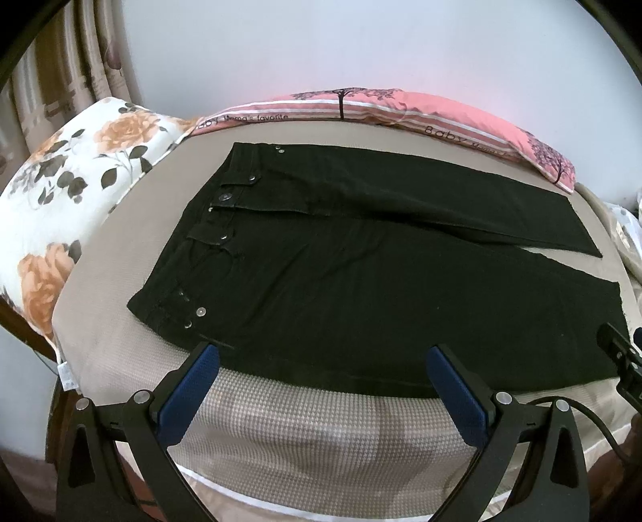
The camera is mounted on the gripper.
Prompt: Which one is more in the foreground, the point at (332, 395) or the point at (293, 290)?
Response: point at (332, 395)

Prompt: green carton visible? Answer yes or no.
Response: no

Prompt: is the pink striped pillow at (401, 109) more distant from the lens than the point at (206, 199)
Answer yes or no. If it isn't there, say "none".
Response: yes

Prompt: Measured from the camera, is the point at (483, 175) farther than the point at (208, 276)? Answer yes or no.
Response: yes

